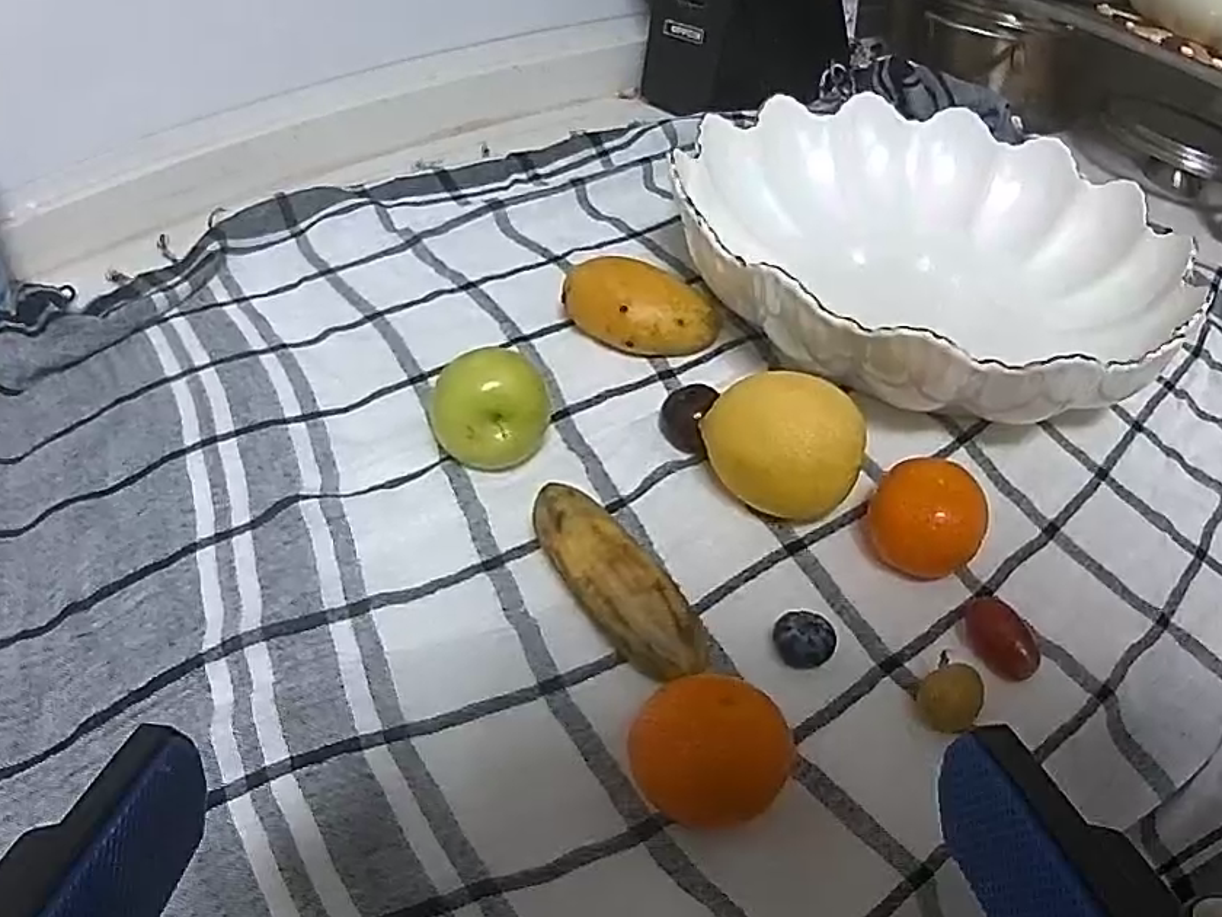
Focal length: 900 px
**In camera terms, the target is the lemon at 784,441: what left/right, up/down and forward/back move should the blueberry at 802,641 make to get there? Give it in mm. No need to be exact. Use signs: + is left and up and forward.**
[0, 67, 27]

**The small yellowish fruit at 949,695 stays put; to reach it, must the mango move farther from the camera or closer to it?**
closer

**Going from the lemon at 784,441 to the red grape at 1001,635, what are the camera-frame left/right, up/down and forward/back distances? Give it in mm. No need to be exact. Use signs: + is left and up and forward.**
[-73, -68, -32]

